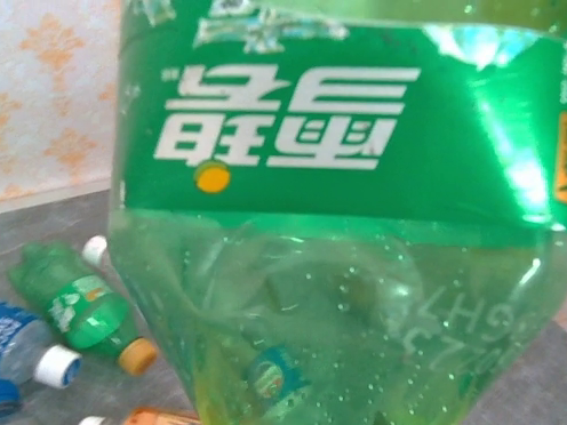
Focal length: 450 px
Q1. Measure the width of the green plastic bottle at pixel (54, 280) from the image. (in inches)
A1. Roughly 2.2 inches.

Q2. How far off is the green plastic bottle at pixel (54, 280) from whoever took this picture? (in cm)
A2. Roughly 39.6 centimeters.

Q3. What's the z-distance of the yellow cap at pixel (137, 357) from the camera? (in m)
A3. Roughly 0.382 meters.

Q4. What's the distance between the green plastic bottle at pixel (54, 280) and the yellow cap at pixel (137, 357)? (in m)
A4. Roughly 0.104 meters.

